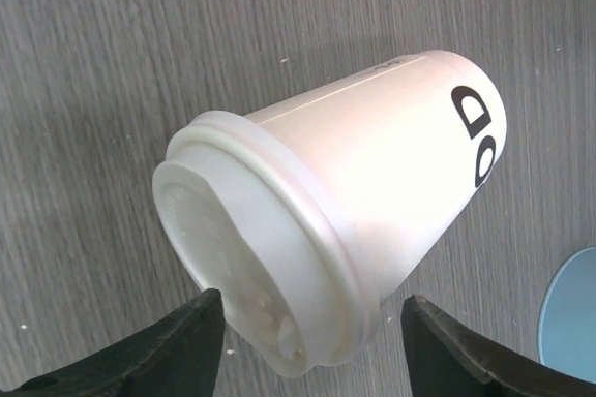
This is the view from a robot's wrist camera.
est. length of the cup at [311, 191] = 113mm.
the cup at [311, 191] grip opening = 73mm.
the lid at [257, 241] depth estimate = 106mm.
